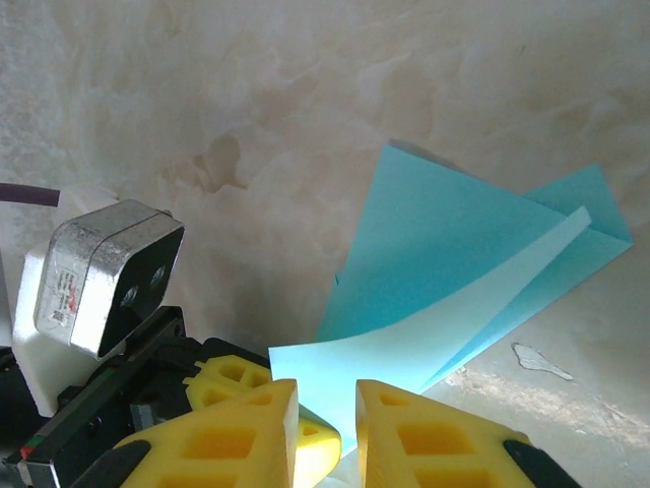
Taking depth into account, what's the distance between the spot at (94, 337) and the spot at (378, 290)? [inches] 3.8 in or so.
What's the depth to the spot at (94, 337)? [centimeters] 12.4 cm from the camera.
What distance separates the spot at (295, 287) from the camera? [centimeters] About 17.8 cm.
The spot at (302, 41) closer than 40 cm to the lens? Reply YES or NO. YES
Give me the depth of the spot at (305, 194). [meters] 0.166 m, roughly.
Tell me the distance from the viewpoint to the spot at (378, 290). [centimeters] Depth: 14.9 cm.
